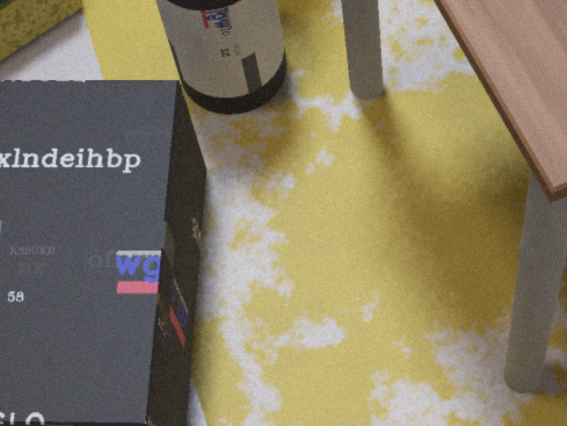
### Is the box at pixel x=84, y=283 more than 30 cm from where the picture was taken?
yes

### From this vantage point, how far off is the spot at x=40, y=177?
roughly 54.7 cm

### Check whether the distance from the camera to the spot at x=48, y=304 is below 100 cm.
yes

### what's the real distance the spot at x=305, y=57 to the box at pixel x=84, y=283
roughly 17.4 cm

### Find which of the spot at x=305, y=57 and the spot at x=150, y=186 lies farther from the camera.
the spot at x=305, y=57

